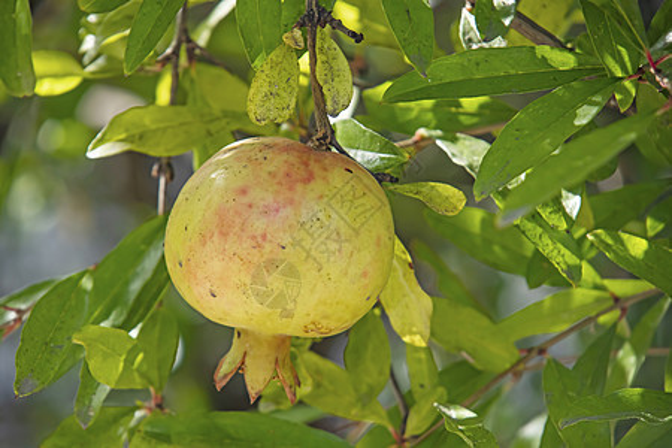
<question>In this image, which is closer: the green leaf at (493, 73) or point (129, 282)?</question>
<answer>The green leaf at (493, 73)</answer>
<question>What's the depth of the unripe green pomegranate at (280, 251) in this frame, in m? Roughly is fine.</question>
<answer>0.40m</answer>
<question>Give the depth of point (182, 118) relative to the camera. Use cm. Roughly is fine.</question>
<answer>51cm</answer>
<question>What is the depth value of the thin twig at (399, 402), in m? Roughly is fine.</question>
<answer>0.55m</answer>
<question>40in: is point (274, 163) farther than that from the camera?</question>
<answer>No</answer>
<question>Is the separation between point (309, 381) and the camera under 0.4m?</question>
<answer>No</answer>
